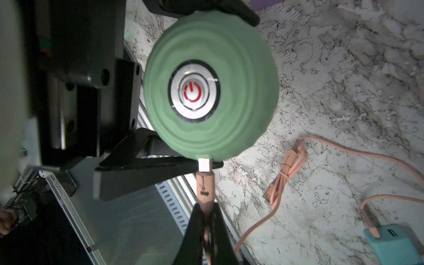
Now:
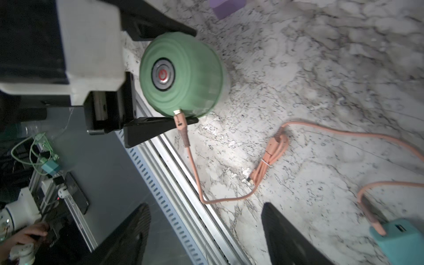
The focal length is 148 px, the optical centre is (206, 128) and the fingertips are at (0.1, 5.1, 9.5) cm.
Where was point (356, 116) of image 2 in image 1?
[374, 133]
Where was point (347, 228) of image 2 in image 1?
[344, 229]
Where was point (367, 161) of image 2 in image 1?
[375, 174]
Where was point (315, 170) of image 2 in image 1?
[326, 177]
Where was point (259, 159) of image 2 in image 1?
[273, 161]
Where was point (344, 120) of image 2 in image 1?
[362, 135]
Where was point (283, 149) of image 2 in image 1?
[301, 162]
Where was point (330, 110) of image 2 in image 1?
[351, 123]
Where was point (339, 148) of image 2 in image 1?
[352, 159]
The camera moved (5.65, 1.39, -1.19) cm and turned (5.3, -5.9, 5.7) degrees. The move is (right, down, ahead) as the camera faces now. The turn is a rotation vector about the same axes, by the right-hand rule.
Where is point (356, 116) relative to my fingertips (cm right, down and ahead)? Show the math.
Match in image 1: (374, 133)
Lens distortion: small
Corrected for the turn = (374, 133) rotated by (-5.3, 5.9, -5.7) degrees = (414, 128)
Disparity in x = 414 - 356 = 58 px
Pixels from centre = 414 - 206 = 208 px
Depth = (focal length × move right - pixels from centre × move ahead) / disparity = (148 × 5.65 - 208 × (-1.19)) / 58 = (836.2 - (-247.52)) / 58 = 1083.72 / 58 = 18.7 cm
Right of the camera ≈ 18.9 cm
Down from the camera ≈ -1.3 cm
From the fingertips = (right, down, depth) - fingertips = (18.9, -1.3, 18.7) - (0.1, 5.1, 9.5) = (18.8, -6.4, 9.2) cm
Between the fingers? no
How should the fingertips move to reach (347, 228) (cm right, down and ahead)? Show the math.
Match in image 1: (344, 229)
Lens distortion: small
Corrected for the turn = (344, 229) rotated by (-5.3, 5.9, -5.7) degrees = (400, 246)
Disparity in x = 400 - 347 = 53 px
Pixels from centre = 400 - 206 = 194 px
Depth = (focal length × move right - pixels from centre × move ahead) / disparity = (148 × 5.65 - 194 × (-1.19)) / 53 = (836.2 - (-230.86)) / 53 = 1067.06 / 53 = 20.1 cm
Right of the camera ≈ 19.2 cm
Down from the camera ≈ 12.7 cm
From the fingertips = (right, down, depth) - fingertips = (19.2, 12.7, 20.1) - (0.1, 5.1, 9.5) = (19.1, 7.6, 10.6) cm
Between the fingers? no
